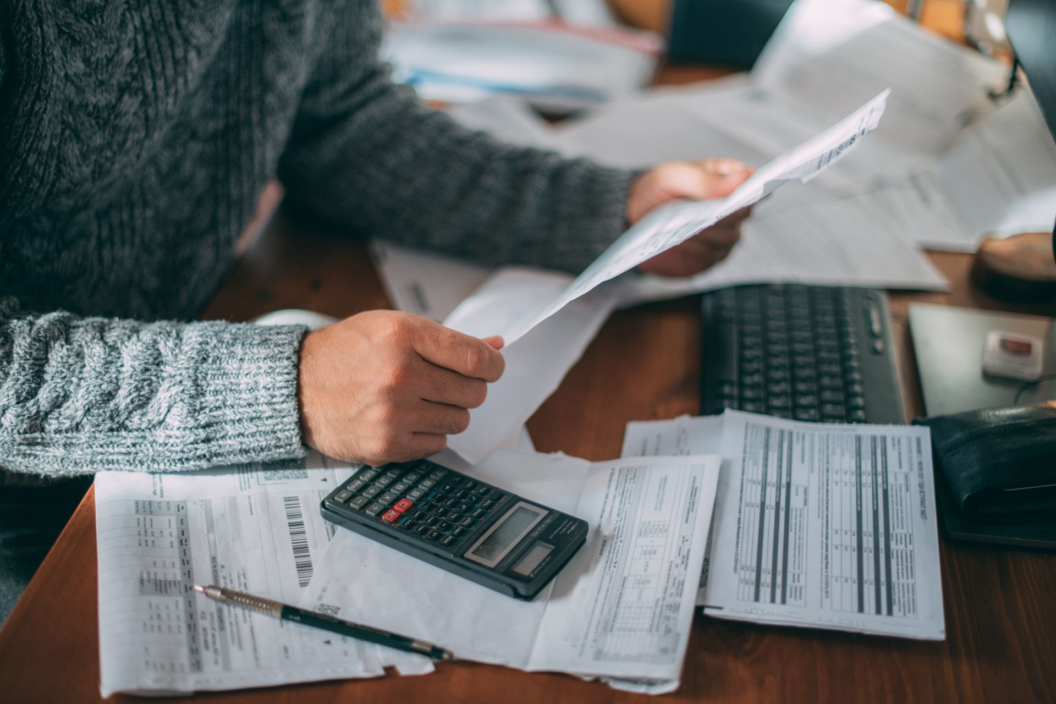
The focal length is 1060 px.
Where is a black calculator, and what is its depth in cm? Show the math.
Position in the image: (458, 524)
Endpoints: (334, 491), (570, 556)
Size in the image = √((570 − 334)² + (556 − 491)²) = 245 px
True size ≈ 14.9 cm
Depth = focal length × true size / size in the image = 1060 × 14.9 / 245 = 64.5 cm
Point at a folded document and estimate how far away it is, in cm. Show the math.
Position in the image: (817, 521)
Endpoints: (630, 423), (940, 588)
Size in the image = √((940 − 630)² + (588 − 423)²) = 351 px
True size ≈ 21.6 cm
Depth = focal length × true size / size in the image = 1060 × 21.6 / 351 = 65.2 cm
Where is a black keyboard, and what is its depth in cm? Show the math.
Position in the image: (799, 353)
Endpoints: (704, 341), (895, 366)
Size in the image = √((895 − 704)² + (366 − 341)²) = 193 px
True size ≈ 14.3 cm
Depth = focal length × true size / size in the image = 1060 × 14.3 / 193 = 78.5 cm
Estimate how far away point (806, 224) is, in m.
0.99
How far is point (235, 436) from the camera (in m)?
0.67
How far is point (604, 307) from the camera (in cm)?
84.4
